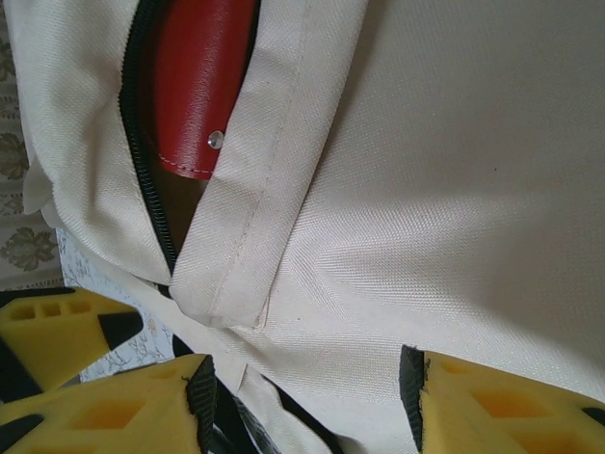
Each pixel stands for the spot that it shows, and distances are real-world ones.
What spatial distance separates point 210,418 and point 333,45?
111mm

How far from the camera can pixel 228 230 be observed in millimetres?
146

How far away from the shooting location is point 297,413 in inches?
7.47

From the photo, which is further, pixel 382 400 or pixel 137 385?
pixel 382 400

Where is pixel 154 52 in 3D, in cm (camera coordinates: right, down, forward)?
(-5.6, -6.6, 14.2)

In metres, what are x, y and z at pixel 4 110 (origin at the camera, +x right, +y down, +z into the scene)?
(-0.437, -0.171, 0.547)

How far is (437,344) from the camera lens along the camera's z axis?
0.12 metres

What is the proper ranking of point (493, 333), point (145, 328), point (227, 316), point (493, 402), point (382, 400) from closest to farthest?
point (493, 402) < point (493, 333) < point (382, 400) < point (227, 316) < point (145, 328)

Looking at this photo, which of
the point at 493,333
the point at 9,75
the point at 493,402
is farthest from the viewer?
the point at 9,75

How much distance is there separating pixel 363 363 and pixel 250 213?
0.07 m

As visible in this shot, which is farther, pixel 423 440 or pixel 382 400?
pixel 382 400

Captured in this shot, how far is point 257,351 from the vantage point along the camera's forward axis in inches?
7.53

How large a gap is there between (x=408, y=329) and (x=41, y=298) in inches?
7.09

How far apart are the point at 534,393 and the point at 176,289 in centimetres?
13.2

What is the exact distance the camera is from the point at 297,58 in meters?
0.12

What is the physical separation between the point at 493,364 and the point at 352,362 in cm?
5.4

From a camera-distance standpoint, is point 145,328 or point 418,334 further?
point 145,328

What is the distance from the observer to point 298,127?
130 millimetres

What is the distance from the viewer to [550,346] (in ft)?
0.34

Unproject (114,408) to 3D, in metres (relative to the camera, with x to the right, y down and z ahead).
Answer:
(-0.036, 0.034, 0.071)

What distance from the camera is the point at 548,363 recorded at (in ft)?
0.35

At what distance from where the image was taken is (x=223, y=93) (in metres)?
0.14

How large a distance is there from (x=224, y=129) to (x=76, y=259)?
0.45 meters
